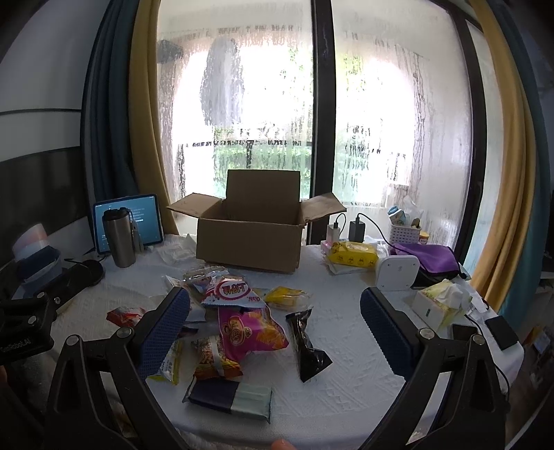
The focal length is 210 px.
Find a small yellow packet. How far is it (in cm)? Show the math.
Location: (287, 298)
Edge pixels: (264, 295), (310, 304)
Apparent size = sqrt((310 - 264)^2 + (304 - 295)^2) = 47 px
Actual size ≈ 9.4 cm
Depth = focal length * actual size / apparent size = 210 * 9.4 / 47 = 42.0 cm
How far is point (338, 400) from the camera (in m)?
0.216
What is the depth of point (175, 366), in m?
0.246
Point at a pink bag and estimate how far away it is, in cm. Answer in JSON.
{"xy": [248, 332], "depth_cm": 29.0}
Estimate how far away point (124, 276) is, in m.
0.460
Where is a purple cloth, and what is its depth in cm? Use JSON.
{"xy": [426, 258], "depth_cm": 46.7}
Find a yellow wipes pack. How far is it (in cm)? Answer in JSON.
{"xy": [351, 254], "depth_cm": 52.1}
